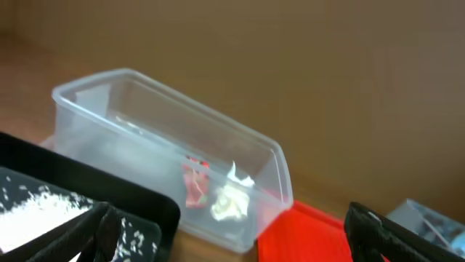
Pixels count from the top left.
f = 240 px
> How far left/right must the TCP travel to sit in line with the red snack wrapper at (196,178) in cm?
4.2 cm left
> How far left/right must the TCP travel to sit in line with the black tray at (25,157) in cm?
23.3 cm left
> Teleop check — nudging the hand 33 cm forward, would it still be short of the black tray at (25,157)?
nope
